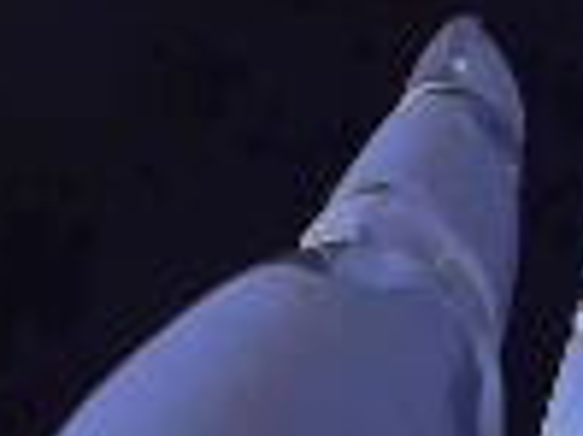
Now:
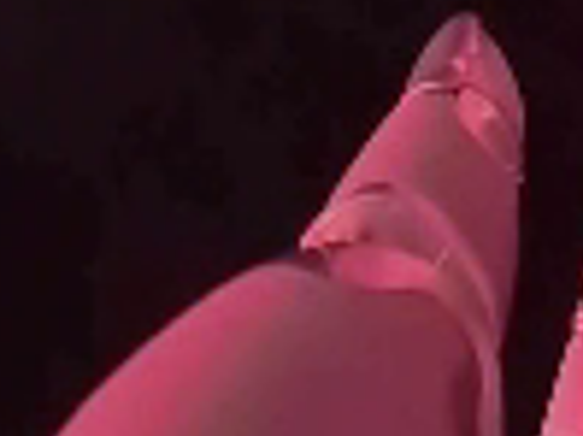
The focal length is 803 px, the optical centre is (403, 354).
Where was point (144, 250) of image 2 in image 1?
[130, 315]
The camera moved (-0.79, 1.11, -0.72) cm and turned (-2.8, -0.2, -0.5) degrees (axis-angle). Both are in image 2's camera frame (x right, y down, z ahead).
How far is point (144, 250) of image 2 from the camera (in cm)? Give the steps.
Match in image 1: (130, 315)
Lens distortion: too large to triangulate
Depth ≈ 66.6 cm
